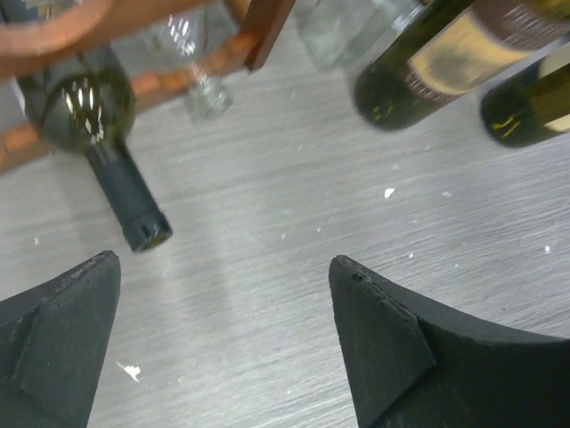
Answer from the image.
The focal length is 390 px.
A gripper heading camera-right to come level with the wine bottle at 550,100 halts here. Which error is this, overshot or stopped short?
Stopped short.
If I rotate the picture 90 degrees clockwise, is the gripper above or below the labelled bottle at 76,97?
Below.
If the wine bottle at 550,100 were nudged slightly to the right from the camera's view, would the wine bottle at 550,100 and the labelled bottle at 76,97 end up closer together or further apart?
Further apart.
